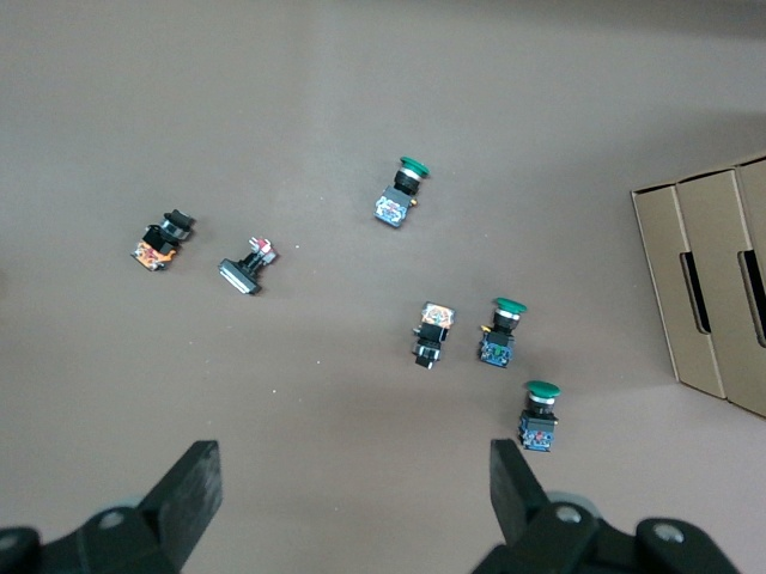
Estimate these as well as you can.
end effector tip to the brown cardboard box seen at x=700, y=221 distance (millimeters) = 437
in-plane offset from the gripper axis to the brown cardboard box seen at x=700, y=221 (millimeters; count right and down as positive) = (316, -91)
